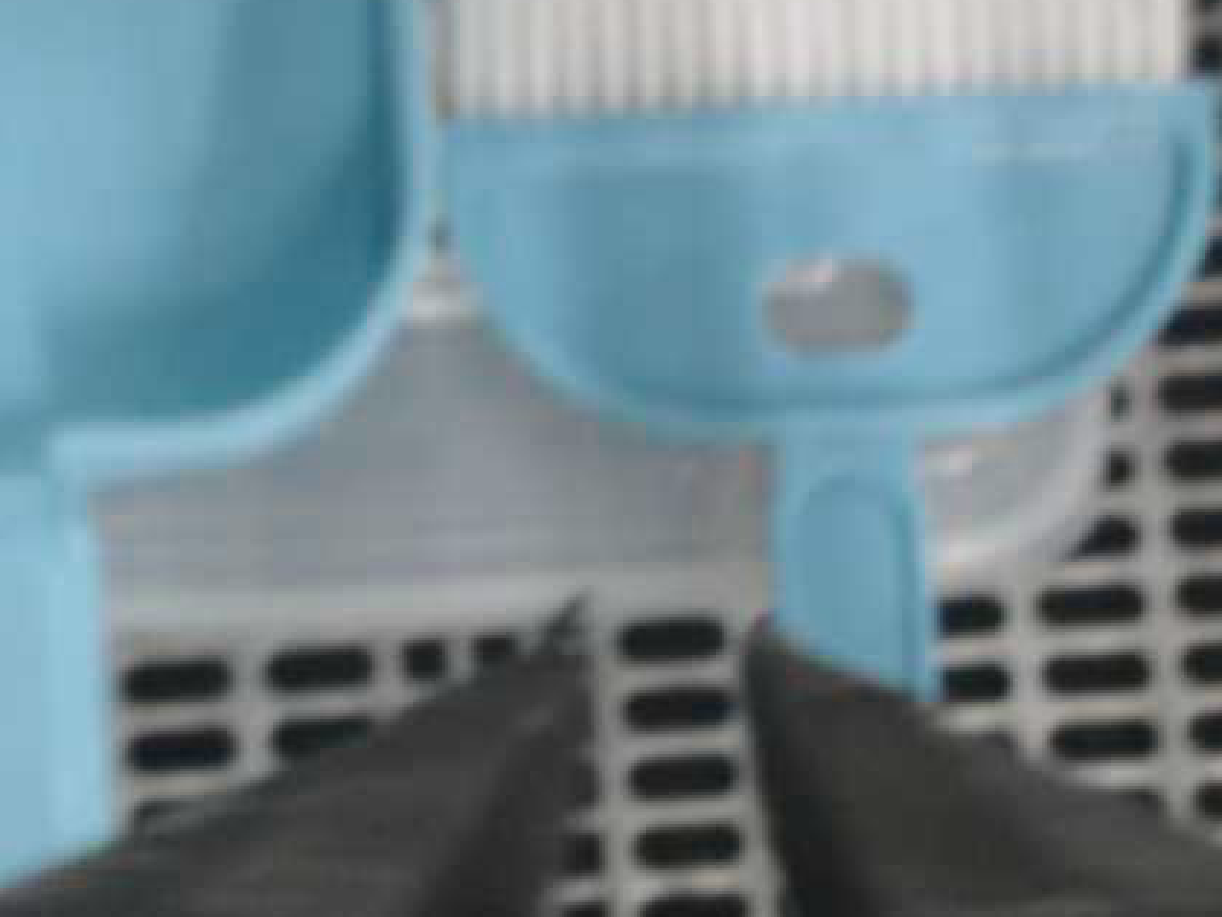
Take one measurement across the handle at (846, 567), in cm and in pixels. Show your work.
True span ≈ 2.4 cm
Edges: (777, 572), (922, 562)
Apparent span = √((922 − 777)² + (572 − 562)²) = 145 px
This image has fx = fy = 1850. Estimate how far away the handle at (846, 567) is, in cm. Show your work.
Distance = focal length × true span / apparent span = 1850 × 2.4 / 145 = 30.6 cm
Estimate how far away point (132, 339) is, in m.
0.308
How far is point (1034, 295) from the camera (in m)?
0.316
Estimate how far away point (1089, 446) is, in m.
0.321
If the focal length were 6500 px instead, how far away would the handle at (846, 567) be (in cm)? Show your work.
Distance = focal length × true span / apparent span = 6500 × 2.4 / 145 = 107.6 cm
